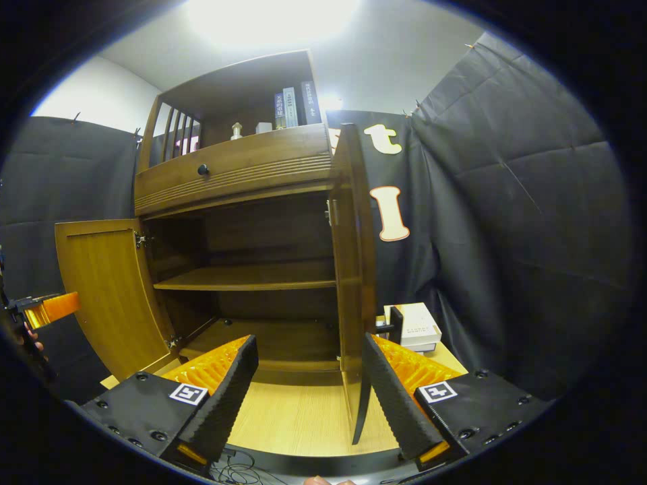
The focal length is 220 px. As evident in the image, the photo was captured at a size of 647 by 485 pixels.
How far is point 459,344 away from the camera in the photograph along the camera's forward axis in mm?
841

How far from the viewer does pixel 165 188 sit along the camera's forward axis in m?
0.426

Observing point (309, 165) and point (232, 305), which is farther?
point (232, 305)

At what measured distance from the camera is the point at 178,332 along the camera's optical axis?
550 millimetres

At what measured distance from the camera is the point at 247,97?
2.042 feet

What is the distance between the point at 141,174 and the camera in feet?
1.390

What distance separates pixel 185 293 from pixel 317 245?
528 mm

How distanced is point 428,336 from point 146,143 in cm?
109.5

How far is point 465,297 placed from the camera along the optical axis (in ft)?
2.802

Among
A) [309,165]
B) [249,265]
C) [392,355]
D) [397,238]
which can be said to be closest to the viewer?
[392,355]

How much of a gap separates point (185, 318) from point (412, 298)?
3.536 ft

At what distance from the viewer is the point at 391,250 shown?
104.8 centimetres

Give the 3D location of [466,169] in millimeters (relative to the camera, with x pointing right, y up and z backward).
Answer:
(668, 384, -788)

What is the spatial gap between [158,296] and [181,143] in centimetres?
65.8

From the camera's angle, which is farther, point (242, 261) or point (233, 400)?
point (242, 261)

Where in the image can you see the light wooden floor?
[294, 417]

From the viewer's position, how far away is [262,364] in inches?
20.38

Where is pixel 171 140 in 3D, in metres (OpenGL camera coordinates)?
(-0.577, 0.459, -0.593)
